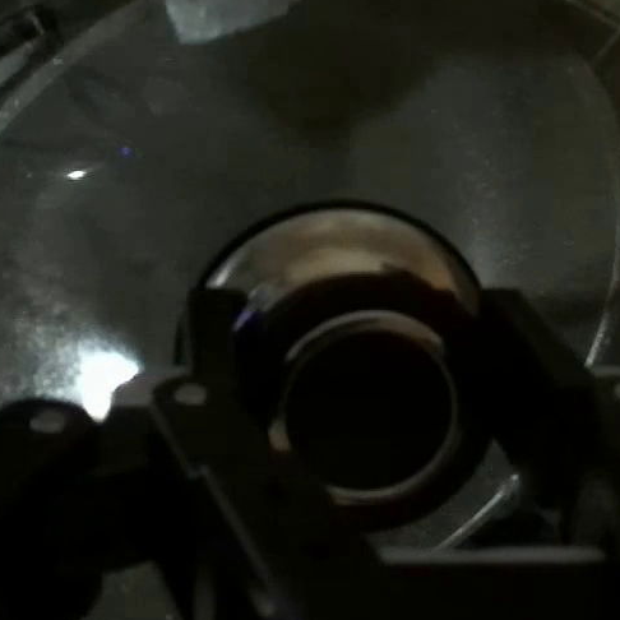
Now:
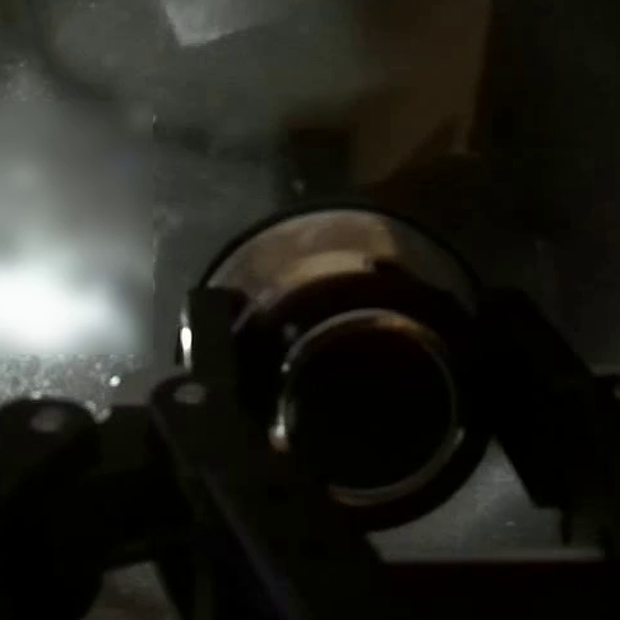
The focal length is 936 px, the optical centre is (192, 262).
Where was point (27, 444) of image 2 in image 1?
on the gripper
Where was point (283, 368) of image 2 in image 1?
moved
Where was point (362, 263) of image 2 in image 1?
moved
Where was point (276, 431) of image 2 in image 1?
moved
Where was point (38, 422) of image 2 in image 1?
on the gripper
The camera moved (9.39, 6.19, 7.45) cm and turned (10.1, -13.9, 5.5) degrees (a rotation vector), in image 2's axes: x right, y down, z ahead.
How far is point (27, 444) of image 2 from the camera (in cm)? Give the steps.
In image 1: it moves with the camera, so can't triangulate
Estimated depth ≈ 11.2 cm
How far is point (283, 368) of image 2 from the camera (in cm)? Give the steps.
In image 1: it moved, so can't triangulate
Estimated depth ≈ 15.0 cm
